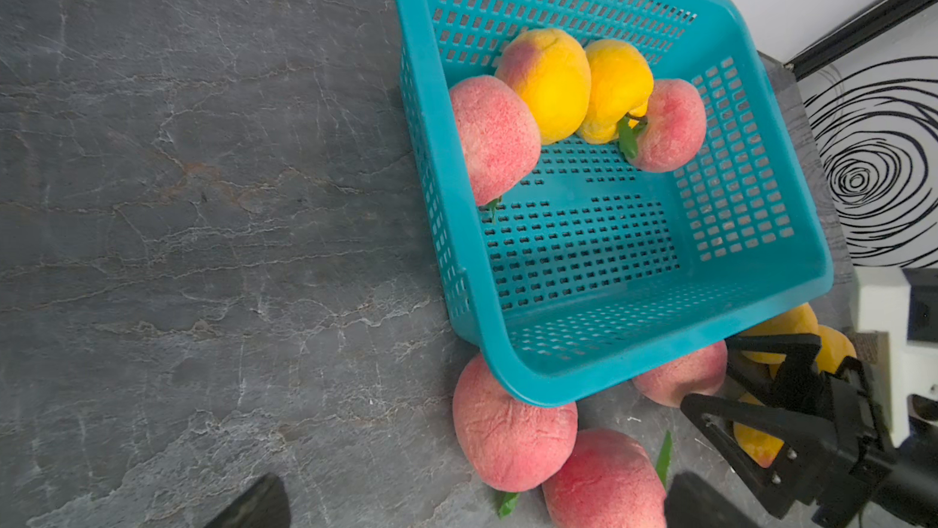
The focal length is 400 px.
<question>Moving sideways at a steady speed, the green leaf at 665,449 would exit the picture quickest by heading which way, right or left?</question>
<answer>right</answer>
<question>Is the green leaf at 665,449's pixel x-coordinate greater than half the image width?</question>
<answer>yes</answer>
